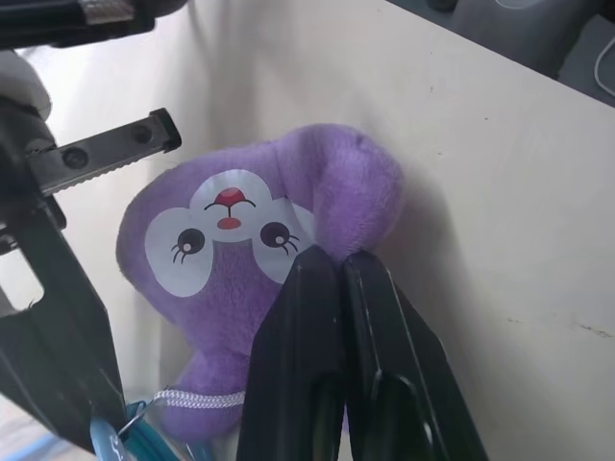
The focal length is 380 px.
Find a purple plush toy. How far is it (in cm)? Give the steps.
Location: (212, 237)
Opposite edges: (167, 318), (343, 125)
Apparent span = sqrt((343 - 167)^2 + (318 - 125)^2) = 261 px
True span: about 7.8 cm
Distance = focal length * true span / apparent span = 380 * 7.8 / 261 = 11.4 cm
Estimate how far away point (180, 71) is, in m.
0.266
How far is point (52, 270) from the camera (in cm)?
10.8
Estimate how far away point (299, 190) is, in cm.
11.1
